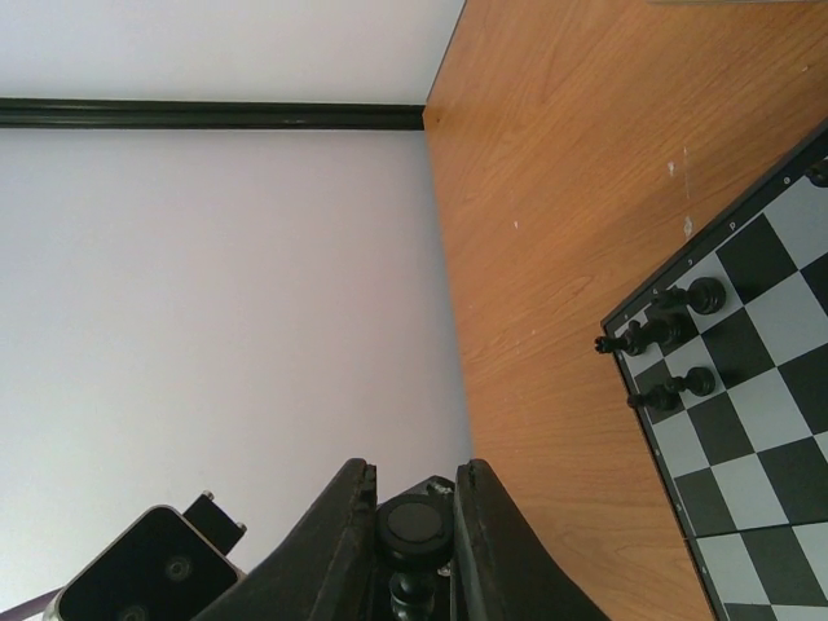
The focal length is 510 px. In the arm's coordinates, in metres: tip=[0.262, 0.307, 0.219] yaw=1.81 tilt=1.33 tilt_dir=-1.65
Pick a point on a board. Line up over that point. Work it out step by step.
Board: at (740, 452)
Where the gripper would land: right of the image
Error right in the image ≈ -0.102 m
Error up in the image ≈ -0.067 m
Image right, in the arm's axes = (cos(yaw), sin(yaw)) = (cos(1.81), sin(1.81)) = (-0.237, 0.972)
Image up, in the arm's axes = (-sin(yaw), cos(yaw)) = (-0.972, -0.237)
Move = error right × image right + error up × image up = -0.102 × (-0.237, 0.972) + (-0.067) × (-0.972, -0.237) = (0.089, -0.083) m
Target = tip + move = (0.262, 0.307) + (0.089, -0.083) = (0.351, 0.224) m
Length of the move = √(0.089² + (-0.083)²) = 0.122 m
Lined up to begin with (within 0.02 m)? 0.122 ≥ 0.02, so no
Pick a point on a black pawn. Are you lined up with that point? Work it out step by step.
Black pawn: at (705, 296)
Where the gripper would land: right of the image
Error right in the image ≈ -0.121 m
Error up in the image ≈ 0.009 m
Image right, in the arm's axes = (cos(yaw), sin(yaw)) = (cos(1.81), sin(1.81)) = (-0.237, 0.972)
Image up, in the arm's axes = (-sin(yaw), cos(yaw)) = (-0.972, -0.237)
Move = error right × image right + error up × image up = -0.121 × (-0.237, 0.972) + 0.009 × (-0.972, -0.237) = (0.020, -0.120) m
Target = tip + move = (0.262, 0.307) + (0.020, -0.120) = (0.282, 0.187) m
Length of the move = √(0.020² + (-0.120)²) = 0.122 m
Lined up (within 0.02 m)? 0.122 ≥ 0.02, so no
